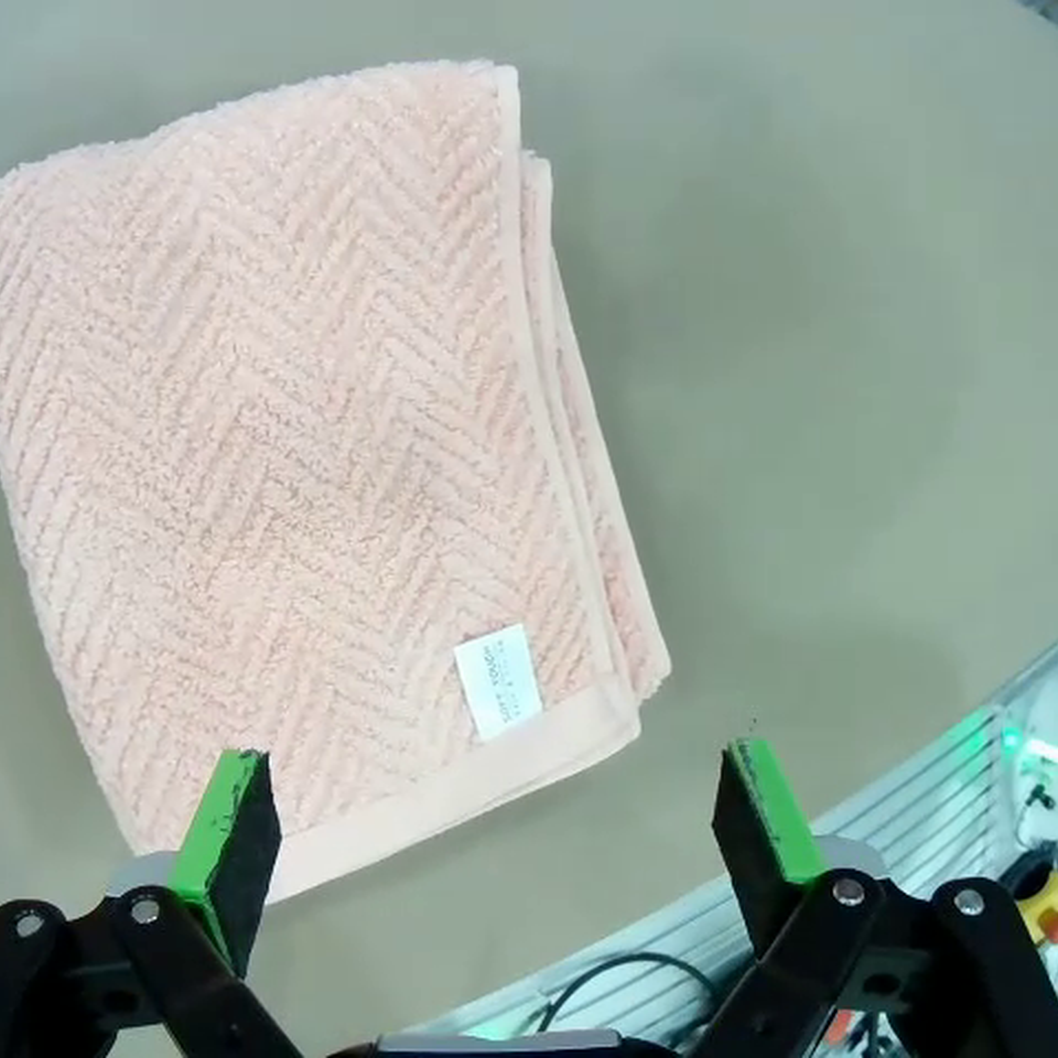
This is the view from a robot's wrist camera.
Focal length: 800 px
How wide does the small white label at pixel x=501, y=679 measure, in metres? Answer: It's about 0.026m across.
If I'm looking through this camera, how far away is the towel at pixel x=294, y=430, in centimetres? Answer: Approximately 24.0cm.
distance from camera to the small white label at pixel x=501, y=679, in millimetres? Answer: Roughly 275mm from the viewpoint.
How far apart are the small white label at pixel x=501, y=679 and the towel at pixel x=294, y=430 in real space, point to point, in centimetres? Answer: My estimate is 11.0cm.
